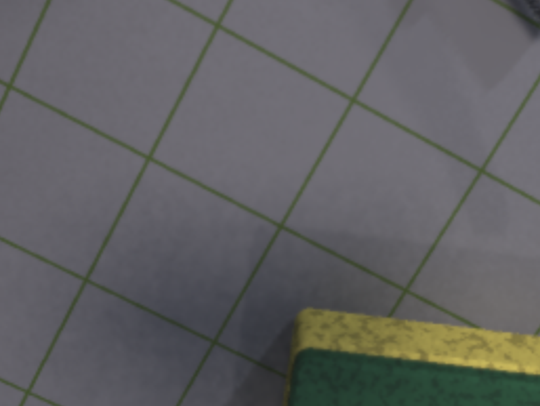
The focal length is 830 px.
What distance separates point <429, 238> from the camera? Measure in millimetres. 181 mm
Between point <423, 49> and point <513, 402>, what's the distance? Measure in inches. 2.9 in
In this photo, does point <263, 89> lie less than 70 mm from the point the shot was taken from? no
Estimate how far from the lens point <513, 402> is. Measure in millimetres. 165 mm
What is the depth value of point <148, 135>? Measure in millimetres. 177 mm
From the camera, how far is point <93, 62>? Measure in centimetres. 17.2 cm
